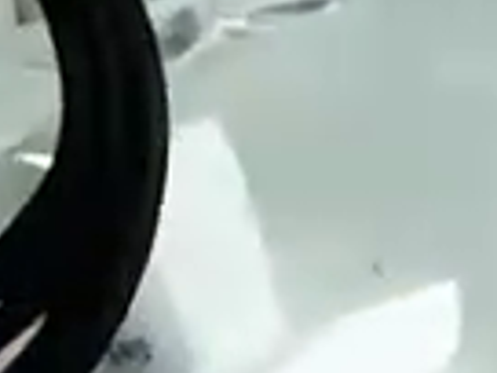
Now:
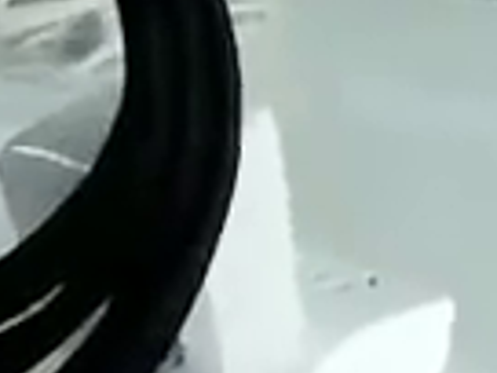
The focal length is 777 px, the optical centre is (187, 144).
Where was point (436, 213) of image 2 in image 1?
out of view
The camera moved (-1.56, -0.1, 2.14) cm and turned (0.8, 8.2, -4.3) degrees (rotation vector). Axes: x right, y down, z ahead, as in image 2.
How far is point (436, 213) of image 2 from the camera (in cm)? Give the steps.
Same point in image 1: out of view, so can't triangulate
Depth by eye: about 29.2 cm
